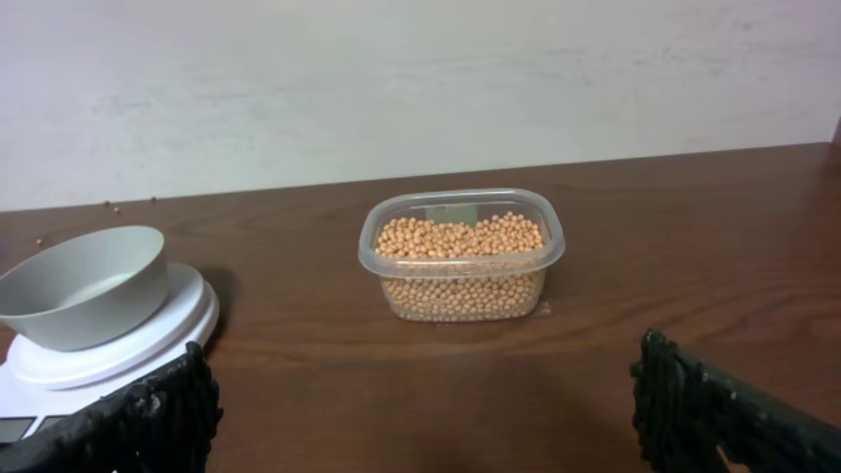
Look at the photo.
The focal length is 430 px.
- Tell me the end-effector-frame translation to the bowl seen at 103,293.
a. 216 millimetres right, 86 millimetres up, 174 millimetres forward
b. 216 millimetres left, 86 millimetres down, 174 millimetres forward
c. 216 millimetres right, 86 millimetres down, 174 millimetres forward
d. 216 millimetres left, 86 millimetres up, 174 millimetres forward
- b.
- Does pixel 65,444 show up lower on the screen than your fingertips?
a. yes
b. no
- a.
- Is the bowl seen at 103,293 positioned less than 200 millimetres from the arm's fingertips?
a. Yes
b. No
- b.
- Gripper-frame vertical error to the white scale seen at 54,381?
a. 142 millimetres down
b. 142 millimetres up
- a.
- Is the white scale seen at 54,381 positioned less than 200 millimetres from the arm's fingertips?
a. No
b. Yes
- a.
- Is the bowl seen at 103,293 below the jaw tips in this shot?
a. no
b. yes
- a.
